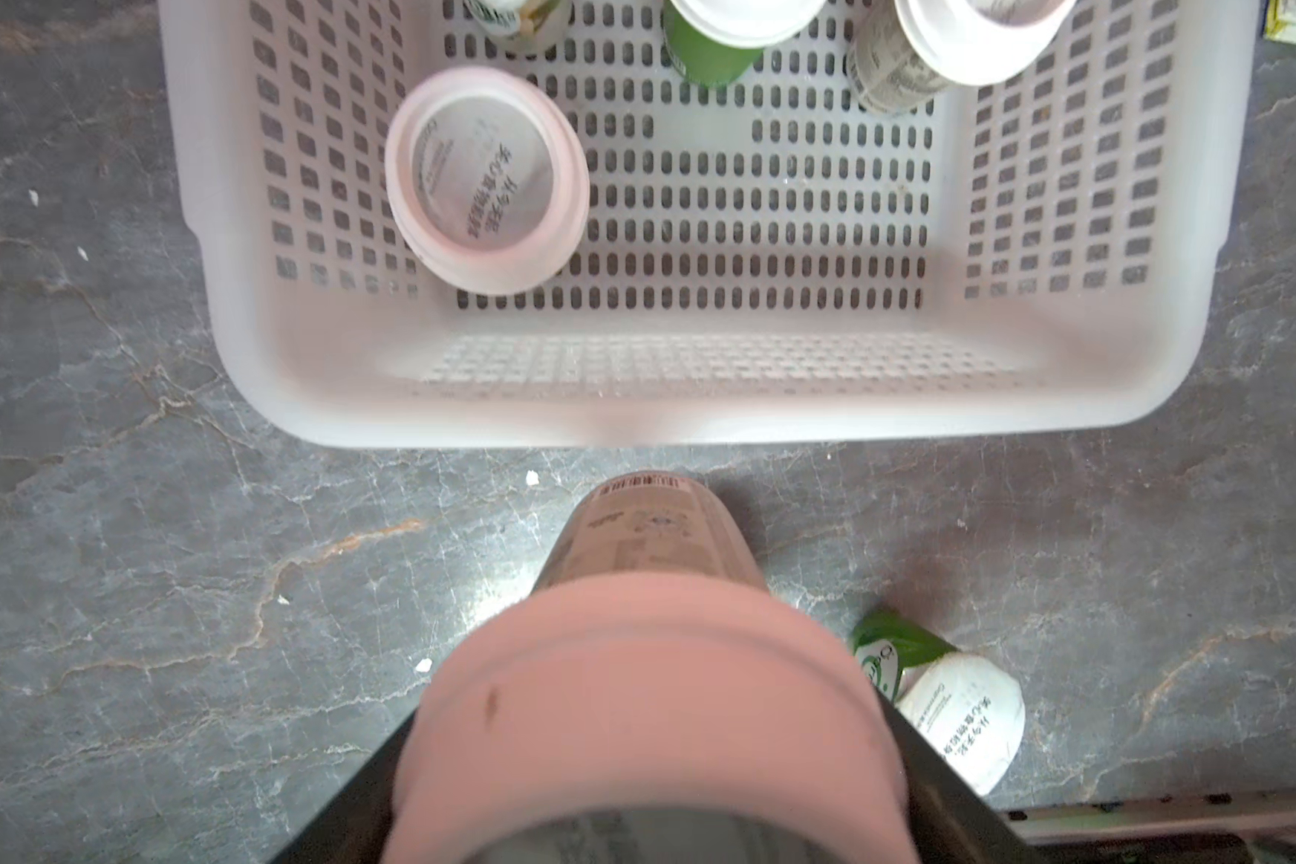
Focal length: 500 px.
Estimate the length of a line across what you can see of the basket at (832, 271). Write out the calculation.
Actual size ≈ 35.4 cm
Edge pixels: (183, 209), (1230, 209)
Size in the image = 1230 - 183 = 1047 px
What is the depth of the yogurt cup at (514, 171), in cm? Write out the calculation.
Actual size ≈ 6.9 cm
Edge pixels: (392, 207), (582, 152)
Size in the image = √((582 - 392)² + (207 - 152)²) = 198 px
Depth = focal length · actual size / size in the image = 500 · 6.9 / 198 = 17.4 cm
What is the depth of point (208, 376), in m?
0.250
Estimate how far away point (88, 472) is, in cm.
24.8
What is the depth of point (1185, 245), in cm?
18.8
